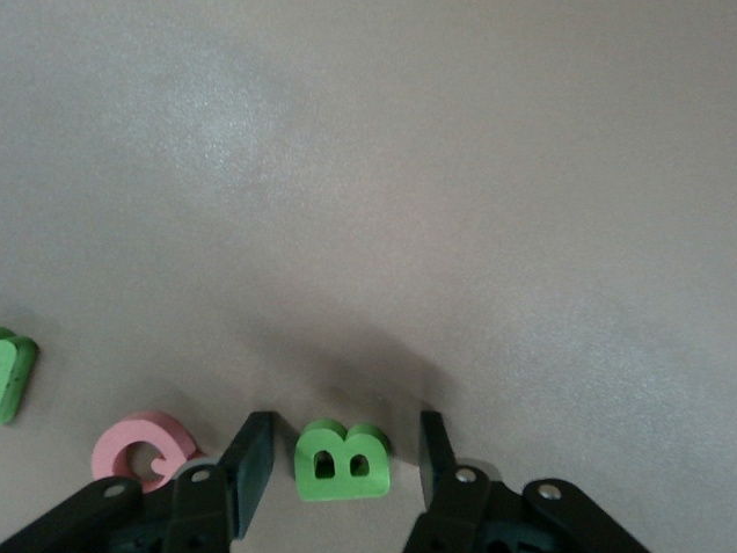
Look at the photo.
Give me the range from the camera to the spot at (323, 30). No need to be exact. Around 147 mm.
If I'm looking through this camera, how far away is the spot at (56, 468)? No need to be exact. Around 159 mm.
What depth would a depth sensor at the camera report for the spot at (367, 332)? No need to be exact. Around 152 mm.
The spot at (693, 117): more than 300 mm from the lens or not? No.
What is the distance between the camera and the spot at (1, 362)? No need to be exact. Around 149 mm.
